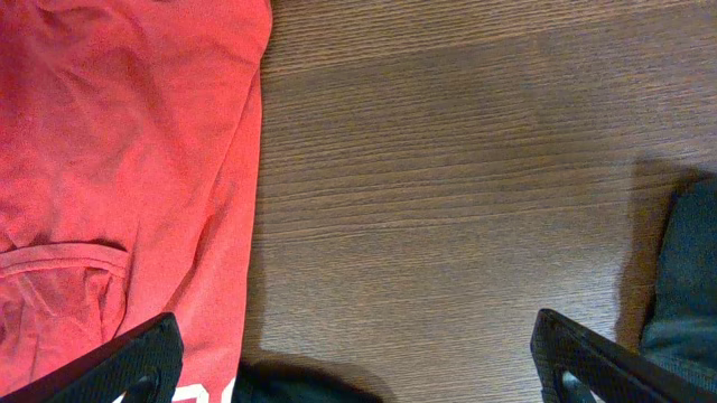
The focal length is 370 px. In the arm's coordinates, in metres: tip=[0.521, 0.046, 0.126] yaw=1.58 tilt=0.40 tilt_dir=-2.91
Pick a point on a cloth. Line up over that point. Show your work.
Cloth: pixel (130, 95)
Spot straight below the gripper: (378, 242)
Error right in the picture ≈ -0.143 m
Error up in the picture ≈ 0.087 m
Picture right, in the arm's axes = (cos(yaw), sin(yaw)) = (cos(1.58), sin(1.58)) = (-0.009, 1.000)
Picture up, in the arm's axes = (-sin(yaw), cos(yaw)) = (-1.000, -0.009)
Move = error right * picture right + error up * picture up = -0.143 * (-0.009, 1.000) + 0.087 * (-1.000, -0.009) = (-0.086, -0.144) m
Goal = tip + move = (0.521, 0.046) + (-0.086, -0.144) = (0.435, -0.098) m
Length of the move = sqrt((-0.086)^2 + (-0.144)^2) = 0.168 m
Lined up before moving (within 0.02 m)? 0.168 >= 0.02, so no
